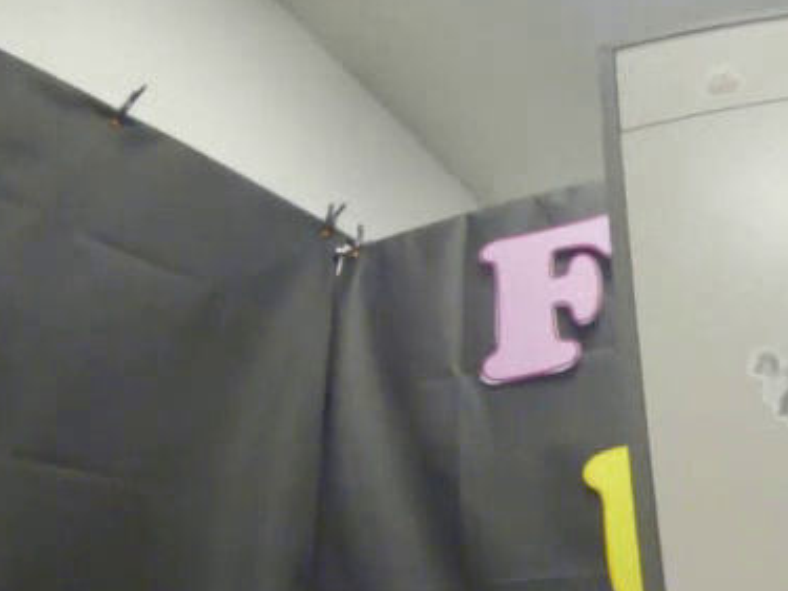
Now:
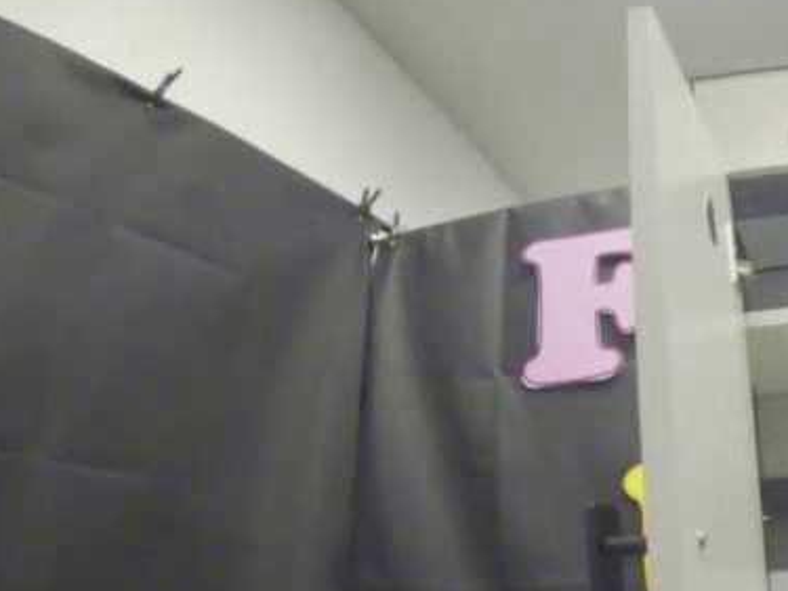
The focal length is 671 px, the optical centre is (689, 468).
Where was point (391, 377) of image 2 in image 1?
[355, 381]
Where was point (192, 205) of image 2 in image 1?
[155, 215]
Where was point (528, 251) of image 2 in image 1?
[486, 251]
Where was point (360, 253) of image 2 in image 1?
[324, 265]
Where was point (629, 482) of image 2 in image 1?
[591, 471]
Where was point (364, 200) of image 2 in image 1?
[328, 215]
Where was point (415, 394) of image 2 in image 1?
[378, 396]
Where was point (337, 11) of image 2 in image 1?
[301, 37]
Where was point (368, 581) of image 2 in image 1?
[337, 586]
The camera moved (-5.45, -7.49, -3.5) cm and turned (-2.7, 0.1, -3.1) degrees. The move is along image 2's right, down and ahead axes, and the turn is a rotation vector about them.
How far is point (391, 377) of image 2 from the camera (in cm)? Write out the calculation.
In image 1: (355, 381)
Lens distortion: too large to triangulate
Depth: about 111.6 cm
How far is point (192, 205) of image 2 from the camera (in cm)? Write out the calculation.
In image 1: (155, 215)
Lens distortion: too large to triangulate
Depth: about 75.6 cm
